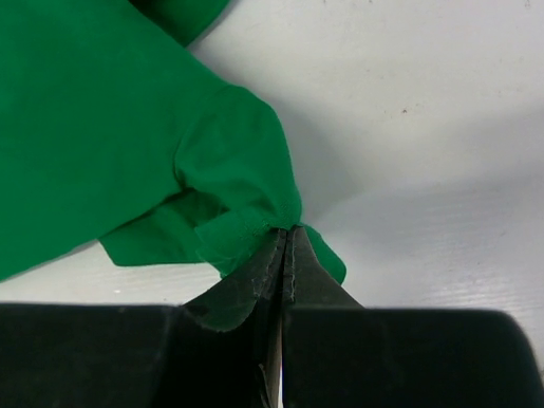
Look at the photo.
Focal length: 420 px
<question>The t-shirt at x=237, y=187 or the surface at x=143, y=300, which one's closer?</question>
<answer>the t-shirt at x=237, y=187</answer>
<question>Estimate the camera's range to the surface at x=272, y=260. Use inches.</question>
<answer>approximately 4.3 in</answer>
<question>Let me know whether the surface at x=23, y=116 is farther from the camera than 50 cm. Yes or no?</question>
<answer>no</answer>
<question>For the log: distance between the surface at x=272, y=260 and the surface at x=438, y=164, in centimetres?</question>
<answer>approximately 17.6 cm</answer>
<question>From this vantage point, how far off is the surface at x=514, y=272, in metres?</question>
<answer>approximately 0.246 m</answer>
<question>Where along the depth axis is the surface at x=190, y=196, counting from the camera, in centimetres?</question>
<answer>approximately 24.8 cm</answer>
